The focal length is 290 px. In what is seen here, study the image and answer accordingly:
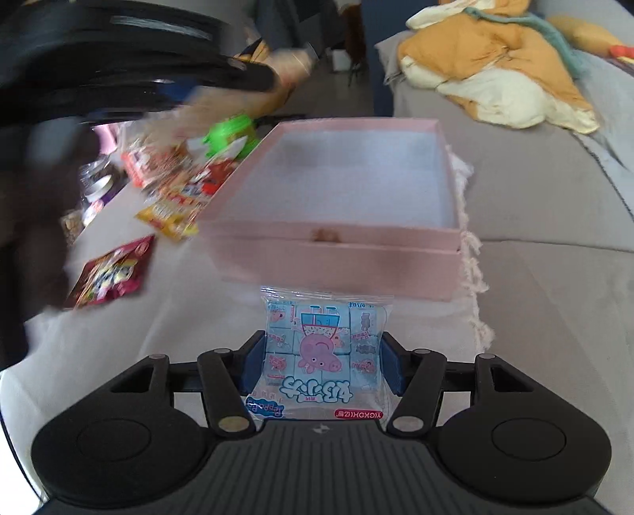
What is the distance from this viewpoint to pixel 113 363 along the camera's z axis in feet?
0.67

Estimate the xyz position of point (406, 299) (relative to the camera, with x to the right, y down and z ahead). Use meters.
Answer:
(0.064, 0.023, 0.212)

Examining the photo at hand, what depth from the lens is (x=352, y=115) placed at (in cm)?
187.6

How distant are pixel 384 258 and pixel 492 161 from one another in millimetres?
447

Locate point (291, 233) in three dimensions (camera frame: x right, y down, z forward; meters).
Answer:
(-0.020, -0.023, 0.196)

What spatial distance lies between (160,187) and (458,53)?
2.827 ft

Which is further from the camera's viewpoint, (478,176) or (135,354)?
(478,176)

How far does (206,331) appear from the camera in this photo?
21.7cm

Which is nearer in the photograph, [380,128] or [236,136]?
[380,128]

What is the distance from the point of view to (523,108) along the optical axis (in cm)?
50.3

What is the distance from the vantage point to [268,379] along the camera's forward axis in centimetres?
11.4

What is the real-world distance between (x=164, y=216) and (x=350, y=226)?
22.9 cm

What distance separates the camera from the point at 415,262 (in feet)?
0.61

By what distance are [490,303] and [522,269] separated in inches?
3.13

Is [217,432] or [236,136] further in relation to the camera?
[236,136]

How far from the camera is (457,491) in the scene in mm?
36

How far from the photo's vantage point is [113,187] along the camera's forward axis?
0.55 meters

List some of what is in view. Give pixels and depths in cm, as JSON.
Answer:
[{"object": "pale cloth", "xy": [167, 317], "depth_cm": 23.2}, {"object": "pink box", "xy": [337, 253], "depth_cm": 19.8}, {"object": "light-blue Peppa Pig candy packet", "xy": [323, 353], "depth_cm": 11.9}]
